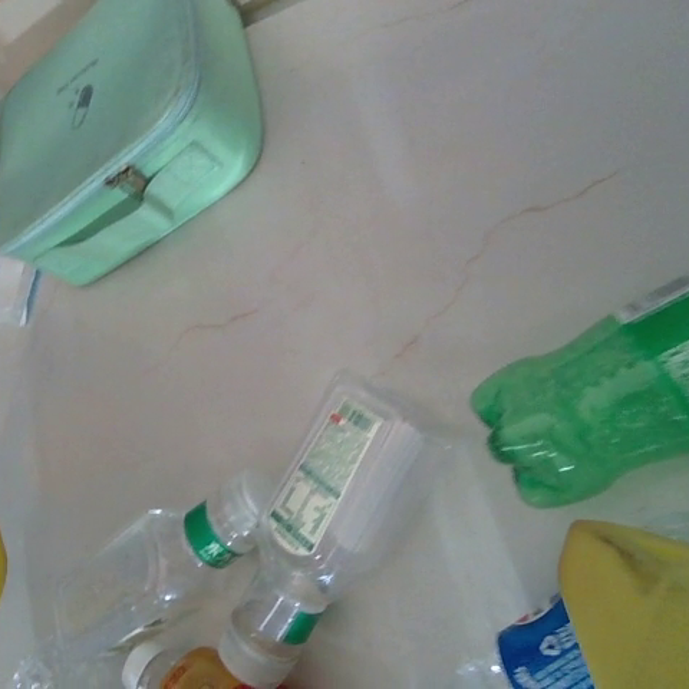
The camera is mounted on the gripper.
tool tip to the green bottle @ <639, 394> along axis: 10.3 centimetres
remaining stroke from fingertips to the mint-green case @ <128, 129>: 36.3 centimetres
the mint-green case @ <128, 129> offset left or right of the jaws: Left 11.1 centimetres
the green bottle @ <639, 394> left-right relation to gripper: Right
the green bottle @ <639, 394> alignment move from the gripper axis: Right 12.8 centimetres and down 3.3 centimetres
